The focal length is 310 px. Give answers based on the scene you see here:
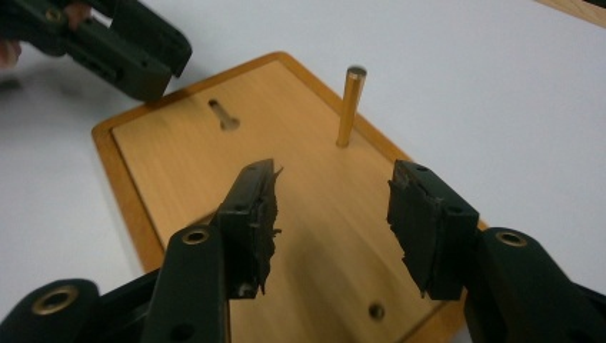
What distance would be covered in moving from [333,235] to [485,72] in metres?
0.176

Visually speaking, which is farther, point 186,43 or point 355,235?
point 186,43

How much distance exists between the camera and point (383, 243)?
0.397 ft

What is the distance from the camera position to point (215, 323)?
1.83 inches

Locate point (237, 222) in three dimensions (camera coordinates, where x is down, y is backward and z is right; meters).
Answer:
(0.011, -0.070, -0.014)

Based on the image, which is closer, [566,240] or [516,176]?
[566,240]

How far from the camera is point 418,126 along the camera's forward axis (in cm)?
18.7

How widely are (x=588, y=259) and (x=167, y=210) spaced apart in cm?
18.5

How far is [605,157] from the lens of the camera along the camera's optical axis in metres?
0.170

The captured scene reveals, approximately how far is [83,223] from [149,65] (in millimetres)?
85

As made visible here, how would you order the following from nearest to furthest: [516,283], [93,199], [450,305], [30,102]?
[516,283], [450,305], [93,199], [30,102]

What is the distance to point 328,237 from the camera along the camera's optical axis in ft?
0.410

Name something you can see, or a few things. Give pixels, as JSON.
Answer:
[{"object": "board", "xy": [236, 172]}]

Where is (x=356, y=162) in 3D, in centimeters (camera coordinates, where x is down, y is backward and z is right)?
(-0.5, -14.7, 2.6)

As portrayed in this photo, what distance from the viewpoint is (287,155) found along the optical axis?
0.491ft

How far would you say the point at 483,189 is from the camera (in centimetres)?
16.0

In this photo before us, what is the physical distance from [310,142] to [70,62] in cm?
20.7

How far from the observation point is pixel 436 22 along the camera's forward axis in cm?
25.8
